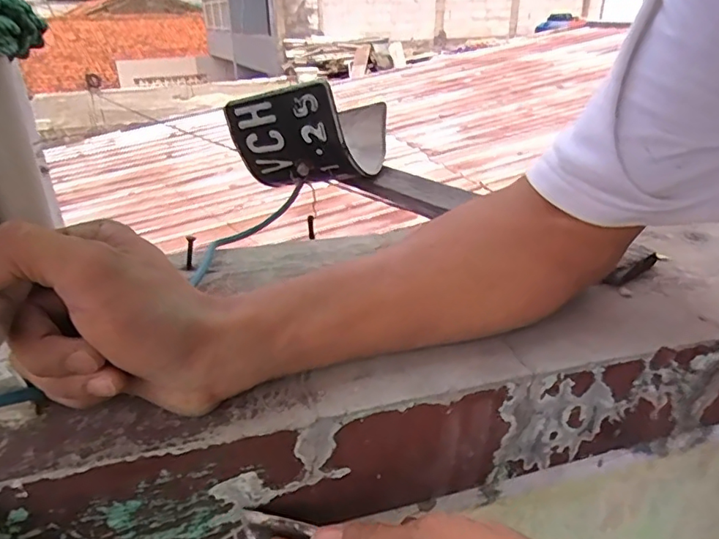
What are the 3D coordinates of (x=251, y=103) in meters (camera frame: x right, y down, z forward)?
(-0.101, -0.154, 0.491)

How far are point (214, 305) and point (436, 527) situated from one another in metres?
0.136

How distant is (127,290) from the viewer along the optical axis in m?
0.213

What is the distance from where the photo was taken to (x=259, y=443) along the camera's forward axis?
9.88 inches

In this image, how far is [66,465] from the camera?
23.0 cm

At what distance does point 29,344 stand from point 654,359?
32.3 cm

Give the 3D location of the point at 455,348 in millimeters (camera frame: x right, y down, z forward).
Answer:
(55, 46, 305)

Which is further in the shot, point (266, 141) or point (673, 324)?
point (266, 141)

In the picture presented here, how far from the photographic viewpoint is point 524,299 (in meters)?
0.310

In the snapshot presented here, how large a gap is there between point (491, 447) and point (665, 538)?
0.300 meters

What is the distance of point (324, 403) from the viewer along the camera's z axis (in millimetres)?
267

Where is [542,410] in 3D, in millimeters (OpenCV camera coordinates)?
(105, 81, 302)

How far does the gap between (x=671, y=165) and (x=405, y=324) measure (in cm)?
16.7

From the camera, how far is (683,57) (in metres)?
0.272

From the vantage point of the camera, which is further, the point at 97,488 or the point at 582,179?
the point at 582,179

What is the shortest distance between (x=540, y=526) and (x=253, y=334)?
0.998ft

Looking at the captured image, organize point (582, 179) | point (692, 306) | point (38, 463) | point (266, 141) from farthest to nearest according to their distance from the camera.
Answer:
point (266, 141)
point (692, 306)
point (582, 179)
point (38, 463)

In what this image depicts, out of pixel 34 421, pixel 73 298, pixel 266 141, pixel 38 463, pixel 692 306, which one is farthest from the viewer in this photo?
pixel 266 141

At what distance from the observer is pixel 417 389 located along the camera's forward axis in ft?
0.899

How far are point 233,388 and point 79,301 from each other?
0.268 ft

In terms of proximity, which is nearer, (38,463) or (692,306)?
(38,463)

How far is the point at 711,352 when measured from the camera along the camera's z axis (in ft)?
1.053

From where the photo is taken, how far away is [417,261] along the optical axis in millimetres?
295
